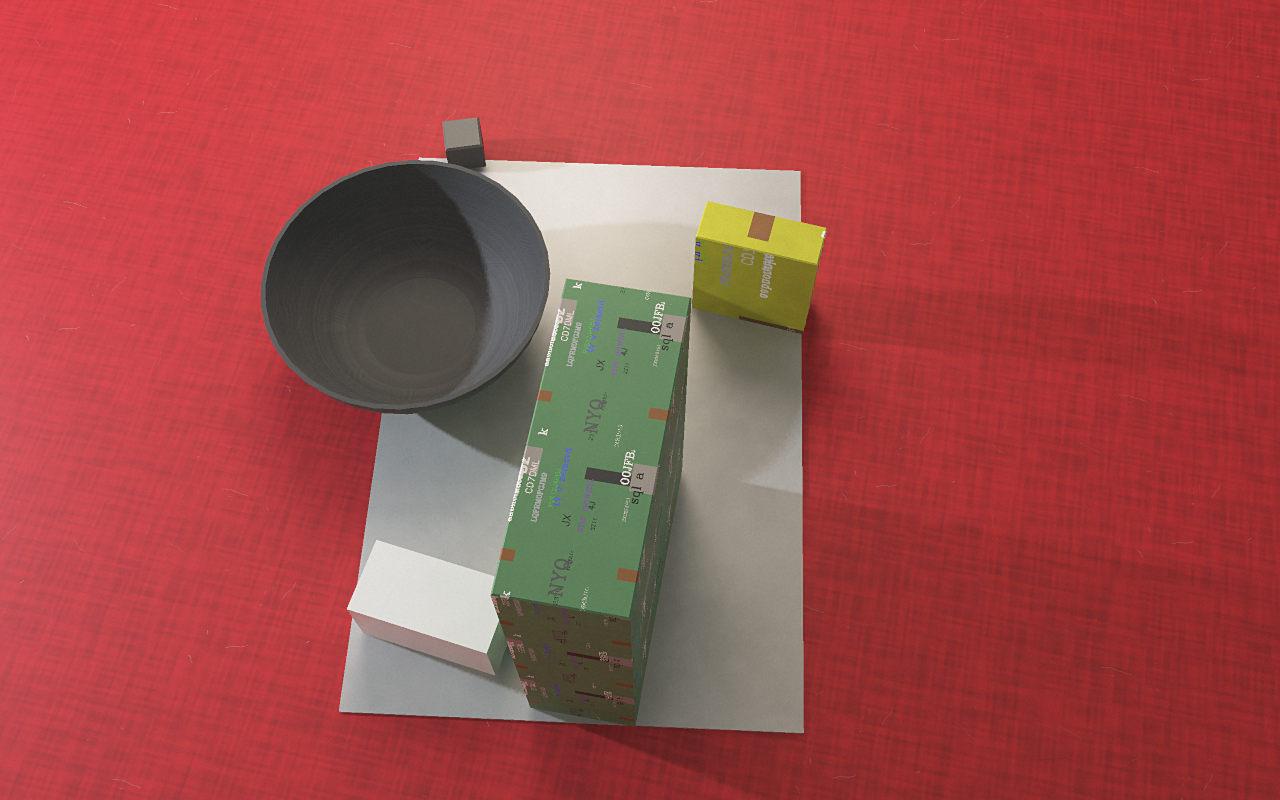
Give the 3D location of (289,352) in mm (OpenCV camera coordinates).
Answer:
(-213, -29, 812)

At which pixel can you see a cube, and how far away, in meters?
(464,143), 0.908 meters

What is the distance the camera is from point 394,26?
0.988 meters

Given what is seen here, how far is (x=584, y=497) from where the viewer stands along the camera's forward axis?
59.3 cm

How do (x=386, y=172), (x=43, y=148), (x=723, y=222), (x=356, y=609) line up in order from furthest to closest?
(x=43, y=148)
(x=386, y=172)
(x=723, y=222)
(x=356, y=609)

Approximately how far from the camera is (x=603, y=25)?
987mm

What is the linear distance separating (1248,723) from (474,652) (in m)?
0.441

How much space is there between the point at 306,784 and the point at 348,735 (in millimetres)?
34

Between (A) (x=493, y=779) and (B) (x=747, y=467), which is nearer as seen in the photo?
(A) (x=493, y=779)

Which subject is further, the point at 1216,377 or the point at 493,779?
the point at 1216,377

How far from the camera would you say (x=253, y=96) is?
3.152ft

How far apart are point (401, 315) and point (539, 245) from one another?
111 millimetres

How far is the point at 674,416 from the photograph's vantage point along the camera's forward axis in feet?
2.147

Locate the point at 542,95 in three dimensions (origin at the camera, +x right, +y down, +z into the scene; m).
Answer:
(-0.070, -0.218, 0.959)

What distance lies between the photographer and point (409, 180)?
866 millimetres

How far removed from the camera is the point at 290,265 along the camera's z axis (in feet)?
2.769

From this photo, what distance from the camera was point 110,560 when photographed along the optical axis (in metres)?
0.809

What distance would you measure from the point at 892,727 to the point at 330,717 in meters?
0.321
